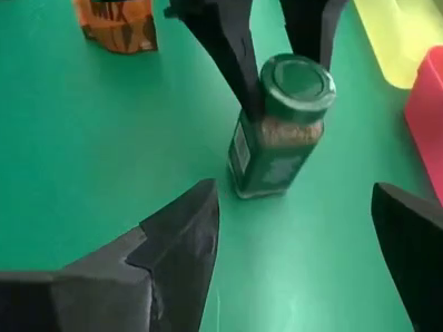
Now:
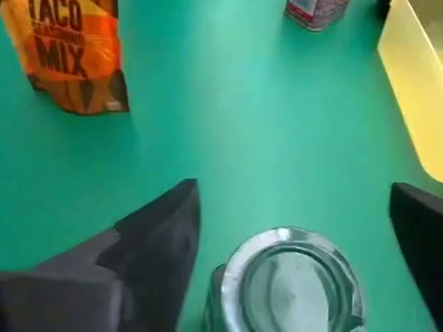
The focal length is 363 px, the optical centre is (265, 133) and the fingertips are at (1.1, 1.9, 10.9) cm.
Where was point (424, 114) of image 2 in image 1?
[383, 38]
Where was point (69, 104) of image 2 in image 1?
[114, 46]
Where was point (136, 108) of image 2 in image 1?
[162, 48]
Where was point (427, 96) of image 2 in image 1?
[385, 23]
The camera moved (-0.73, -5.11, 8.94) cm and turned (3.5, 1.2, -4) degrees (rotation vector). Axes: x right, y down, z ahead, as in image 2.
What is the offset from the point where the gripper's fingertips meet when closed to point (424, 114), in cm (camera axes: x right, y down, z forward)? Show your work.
In image 1: (383, 38)
Lens distortion: small
With the camera's turn undone = (383, 38) rotated by (-3.5, -1.2, 4) degrees = (379, 70)
Shift in x = 379 - 424 = -45 px
Pixels from centre = 379 - 265 = 114 px
Depth = (focal length * move right - pixels from centre * move ahead) / shift = (363 * (-0.73) - 114 * 8.94) / (-45) = (-264.99 - 1019.16) / (-45) = -1284.15 / (-45) = 28.5 cm
Right of the camera ≈ 12.6 cm
Down from the camera ≈ -1.5 cm
From the fingertips = (right, down, depth) - fingertips = (12.6, -1.5, 28.5) - (1.1, 1.9, 10.9) = (11.5, -3.4, 17.6) cm
Between the fingers? no
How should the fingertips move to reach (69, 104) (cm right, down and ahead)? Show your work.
In image 1: (114, 46)
Lens distortion: small
With the camera's turn undone = (114, 46) rotated by (-3.5, -1.2, 4) degrees = (113, 58)
Shift in y = 58 - 104 = -46 px
Pixels from centre = 58 - 133 = -75 px
Depth = (focal length * move down - pixels from centre * move ahead) / shift = (363 * (-5.11) - (-75) * 8.94) / (-46) = (-1854.93 - (-670.5)) / (-46) = -1184.43 / (-46) = 25.7 cm
Right of the camera = (x - centre x) * depth / focal length = (69 - 265) * 25.7 / 363 = -13.9 cm
Down from the camera = (y - centre y) * depth / focal length = (104 - 133) * 25.7 / 363 = -2.1 cm
From the fingertips = (right, down, depth) - fingertips = (-13.9, -2.1, 25.7) - (1.1, 1.9, 10.9) = (-15.0, -4.0, 14.8) cm
Between the fingers? no
